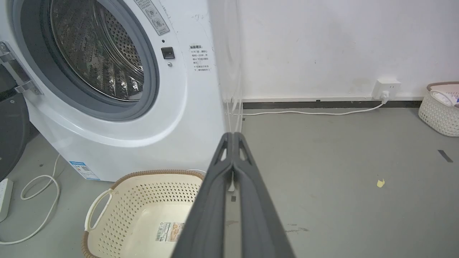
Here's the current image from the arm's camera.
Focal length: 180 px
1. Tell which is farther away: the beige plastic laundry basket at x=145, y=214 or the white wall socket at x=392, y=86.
The white wall socket sits farther back.
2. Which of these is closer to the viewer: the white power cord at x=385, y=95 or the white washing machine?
The white washing machine, by the look of it.
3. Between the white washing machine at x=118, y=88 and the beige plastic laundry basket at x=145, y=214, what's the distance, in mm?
~443 millimetres
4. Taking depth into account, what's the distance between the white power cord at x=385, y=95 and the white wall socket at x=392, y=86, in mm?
approx 52 millimetres
